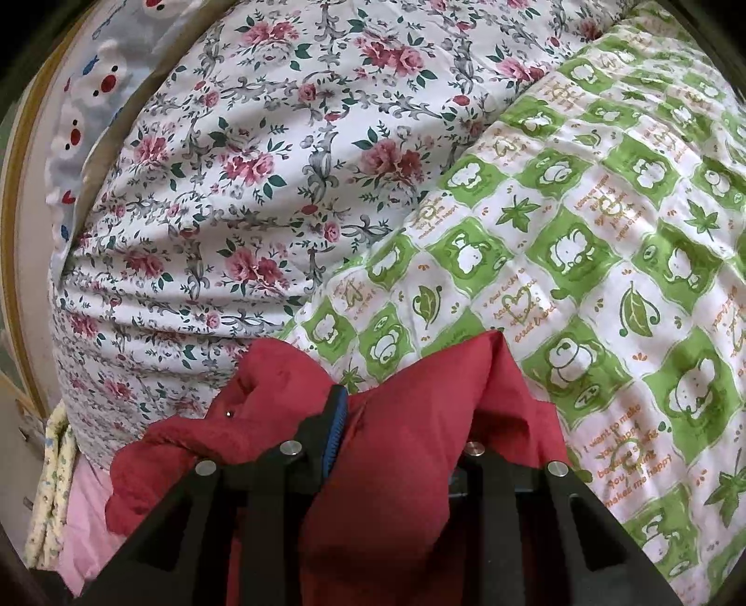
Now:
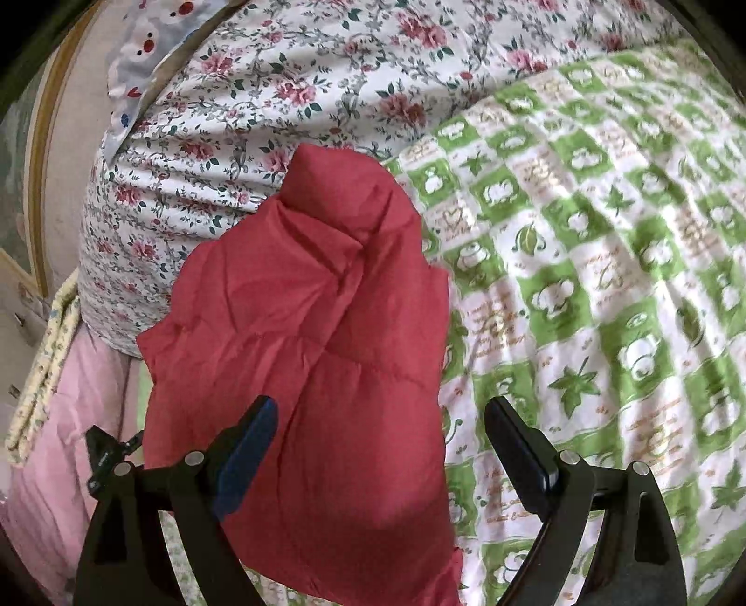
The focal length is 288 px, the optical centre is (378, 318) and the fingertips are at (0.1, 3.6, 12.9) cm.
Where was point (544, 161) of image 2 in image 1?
[607, 188]
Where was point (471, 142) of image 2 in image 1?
[498, 186]
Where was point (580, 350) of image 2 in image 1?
[733, 445]
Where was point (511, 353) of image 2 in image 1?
[656, 484]
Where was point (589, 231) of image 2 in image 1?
[696, 273]
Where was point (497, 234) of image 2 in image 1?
[594, 315]
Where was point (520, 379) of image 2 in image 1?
[671, 512]
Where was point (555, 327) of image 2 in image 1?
[702, 429]
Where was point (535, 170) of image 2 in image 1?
[604, 205]
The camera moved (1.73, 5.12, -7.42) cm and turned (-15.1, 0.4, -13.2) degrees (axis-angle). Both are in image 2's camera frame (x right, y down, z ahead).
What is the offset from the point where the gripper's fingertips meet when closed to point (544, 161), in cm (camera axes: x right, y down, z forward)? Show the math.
Same point in image 1: (607, 188)
Lens distortion: too large to triangulate
Depth by eye ≈ 16.5 cm
Right of the camera ≈ 12.4 cm
Down from the camera ≈ -11.8 cm
Offset = (right, down, depth) − fingertips = (12.4, -11.8, 16.5) − (0.1, 3.6, 12.9) = (12.3, -15.4, 3.6) cm
Would the fingertips close on that exact spot? no
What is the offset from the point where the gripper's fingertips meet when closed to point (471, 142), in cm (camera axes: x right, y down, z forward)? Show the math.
Same point in image 1: (498, 186)
Lens distortion: significant, but it mostly cancels in the depth
Without the rotation = (498, 186) rotated by (15.1, -0.4, 13.2) degrees = (556, 119)
Disparity in x = 556 − 471 = 85 px
Pixels from centre = 556 − 378 = 178 px
Depth = (focal length × move right − pixels from centre × move ahead) / disparity = (288 × 1.73 − 178 × (-7.42)) / 85 = (498.24 − (-1320.76)) / 85 = 1819 / 85 = 21.4 cm
Right of the camera ≈ 8.3 cm
Down from the camera ≈ -15.9 cm
Offset = (right, down, depth) − fingertips = (8.3, -15.9, 21.4) − (0.1, 3.6, 12.9) = (8.2, -19.5, 8.5) cm
Would the fingertips close on that exact spot? no
